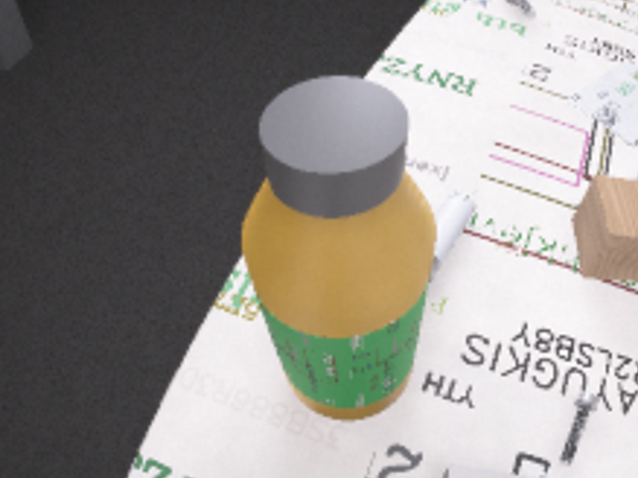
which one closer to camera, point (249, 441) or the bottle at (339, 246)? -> It's the bottle at (339, 246).
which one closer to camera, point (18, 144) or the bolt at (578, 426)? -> It's the bolt at (578, 426).
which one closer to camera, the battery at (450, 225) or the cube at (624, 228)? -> It's the cube.
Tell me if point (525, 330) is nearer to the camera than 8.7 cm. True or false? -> False
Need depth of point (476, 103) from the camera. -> Depth: 28.4 cm.
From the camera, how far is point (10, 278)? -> 119.8 cm.
